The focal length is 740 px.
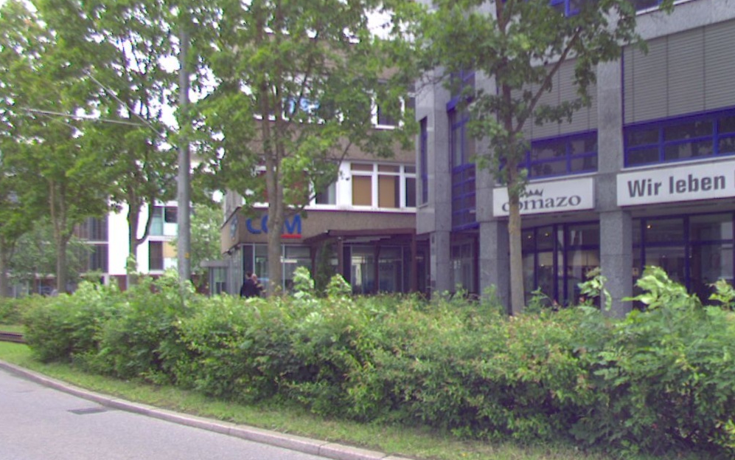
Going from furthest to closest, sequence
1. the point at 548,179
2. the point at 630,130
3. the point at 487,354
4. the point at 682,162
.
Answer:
the point at 548,179 → the point at 630,130 → the point at 682,162 → the point at 487,354

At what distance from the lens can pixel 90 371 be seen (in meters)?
13.1

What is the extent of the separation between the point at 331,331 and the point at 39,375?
854 cm

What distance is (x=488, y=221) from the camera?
19.2 metres

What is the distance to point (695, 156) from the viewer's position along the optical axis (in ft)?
48.8

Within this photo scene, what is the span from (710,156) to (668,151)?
3.22 feet

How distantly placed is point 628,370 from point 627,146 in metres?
11.9

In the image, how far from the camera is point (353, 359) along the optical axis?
25.2 ft

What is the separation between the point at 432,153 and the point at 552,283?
5.49m

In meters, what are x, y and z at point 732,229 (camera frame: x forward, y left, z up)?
(16.57, -8.72, 0.05)

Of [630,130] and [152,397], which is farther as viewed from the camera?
[630,130]

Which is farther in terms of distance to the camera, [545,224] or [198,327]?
[545,224]

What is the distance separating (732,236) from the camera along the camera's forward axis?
16.6 meters

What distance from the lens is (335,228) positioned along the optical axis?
29775mm

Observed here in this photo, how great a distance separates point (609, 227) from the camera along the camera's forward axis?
16385 millimetres

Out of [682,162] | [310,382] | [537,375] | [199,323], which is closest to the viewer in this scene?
[537,375]

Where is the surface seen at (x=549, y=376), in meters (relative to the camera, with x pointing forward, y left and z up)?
(6.16, -1.57, -1.23)

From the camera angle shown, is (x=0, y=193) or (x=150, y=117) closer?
(x=150, y=117)

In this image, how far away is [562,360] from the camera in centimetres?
638

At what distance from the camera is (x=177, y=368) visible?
1064 cm

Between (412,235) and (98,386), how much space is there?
563 inches

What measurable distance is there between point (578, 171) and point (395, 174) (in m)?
16.4

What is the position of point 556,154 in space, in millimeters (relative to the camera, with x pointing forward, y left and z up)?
(17832, -4688, 1827)
